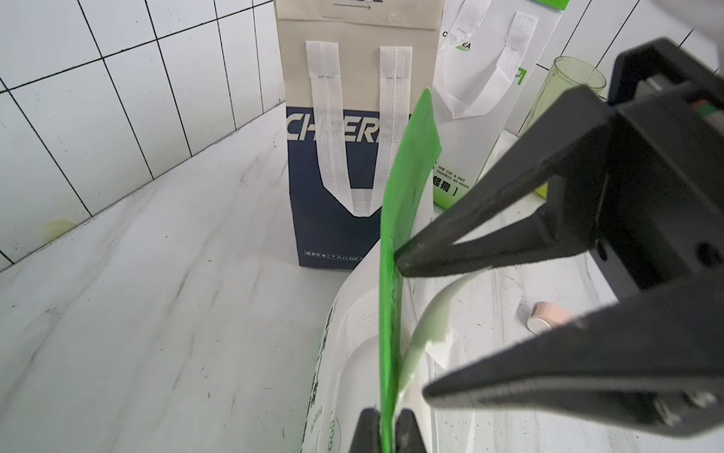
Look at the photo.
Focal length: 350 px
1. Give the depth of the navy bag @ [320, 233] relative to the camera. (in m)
0.359 metres.
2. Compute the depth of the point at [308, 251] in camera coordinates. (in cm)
37.8 centimetres.
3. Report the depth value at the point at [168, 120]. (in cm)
44.6 centimetres.
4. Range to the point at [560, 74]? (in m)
0.502 metres.
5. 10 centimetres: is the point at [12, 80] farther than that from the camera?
Yes.
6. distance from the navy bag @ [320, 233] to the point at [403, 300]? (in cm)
24.1 centimetres.
